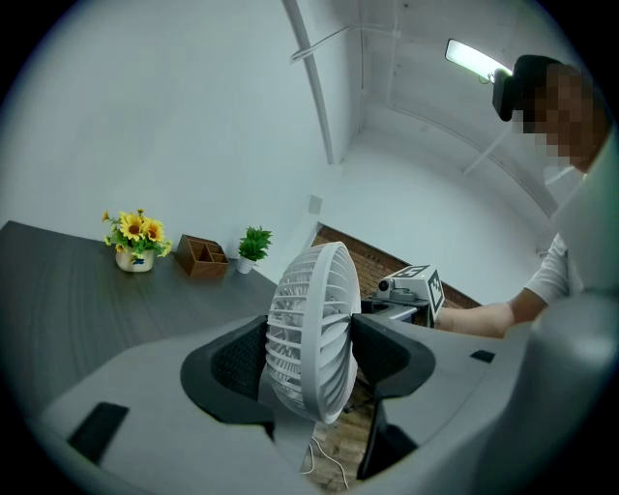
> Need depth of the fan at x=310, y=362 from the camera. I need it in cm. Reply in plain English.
Measured from the camera, the fan at x=310, y=362 is 5.5 centimeters away.
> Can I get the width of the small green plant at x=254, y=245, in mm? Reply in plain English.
Measured across, the small green plant at x=254, y=245 comes to 149 millimeters.
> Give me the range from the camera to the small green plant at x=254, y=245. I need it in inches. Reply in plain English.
The estimated depth of the small green plant at x=254, y=245 from the camera is 30.7 inches.
